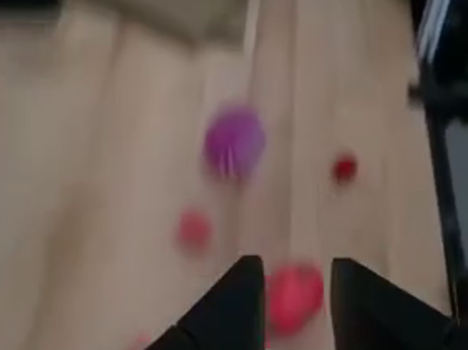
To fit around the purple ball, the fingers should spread 0.05 m.
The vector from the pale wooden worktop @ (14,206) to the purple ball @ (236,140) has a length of 0.18 m.
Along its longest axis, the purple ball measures 0.07 m.
